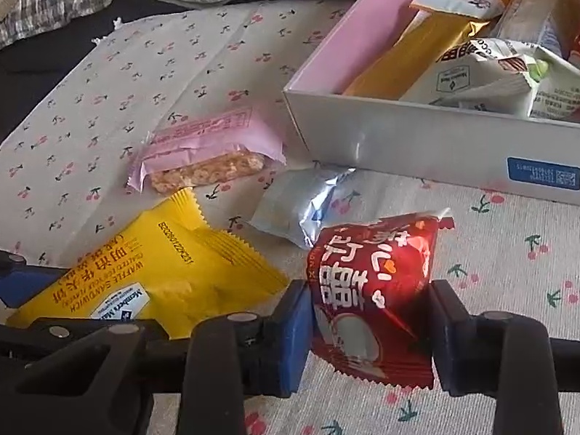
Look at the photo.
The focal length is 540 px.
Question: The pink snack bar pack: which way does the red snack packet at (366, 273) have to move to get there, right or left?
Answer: left

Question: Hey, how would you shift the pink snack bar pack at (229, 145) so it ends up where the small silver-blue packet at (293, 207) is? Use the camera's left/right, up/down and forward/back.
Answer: right by 0.040 meters, then down by 0.031 meters, then back by 0.034 meters

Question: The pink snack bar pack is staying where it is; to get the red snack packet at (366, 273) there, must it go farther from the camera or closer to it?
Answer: farther

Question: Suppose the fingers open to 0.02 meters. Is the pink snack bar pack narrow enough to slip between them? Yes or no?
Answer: no

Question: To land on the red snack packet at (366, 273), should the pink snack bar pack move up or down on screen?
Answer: down

